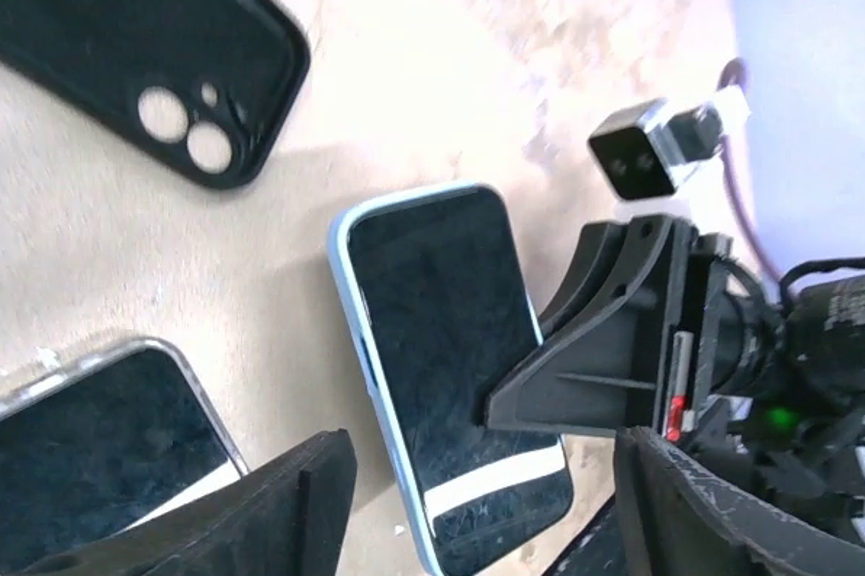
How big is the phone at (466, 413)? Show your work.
Actual size ≈ 14.6 cm
Edges: (407, 192), (504, 553)
Size in the image = √((504 − 407)² + (553 − 192)²) = 374 px
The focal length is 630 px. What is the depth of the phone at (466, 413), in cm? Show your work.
Distance = focal length × actual size / size in the image = 630 × 14.6 / 374 = 24.6 cm
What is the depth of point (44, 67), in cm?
18.2
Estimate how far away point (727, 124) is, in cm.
29.6
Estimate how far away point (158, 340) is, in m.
0.20
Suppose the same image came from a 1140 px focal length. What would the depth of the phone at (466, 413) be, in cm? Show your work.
Distance = focal length × actual size / size in the image = 1140 × 14.6 / 374 = 44.5 cm
